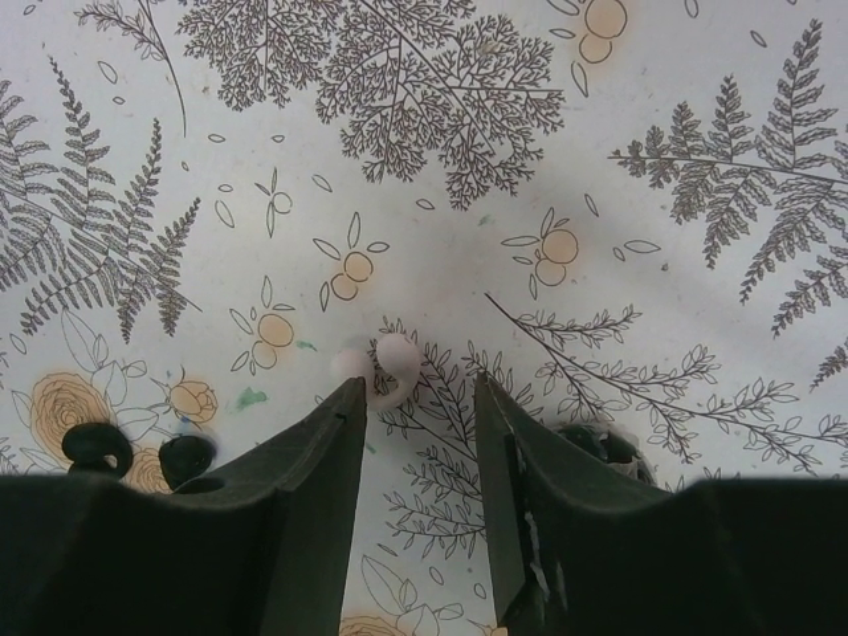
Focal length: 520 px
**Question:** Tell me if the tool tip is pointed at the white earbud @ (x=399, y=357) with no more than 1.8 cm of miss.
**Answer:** yes

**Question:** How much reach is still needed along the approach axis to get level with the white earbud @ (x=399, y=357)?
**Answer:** Around 1.5 cm to go.

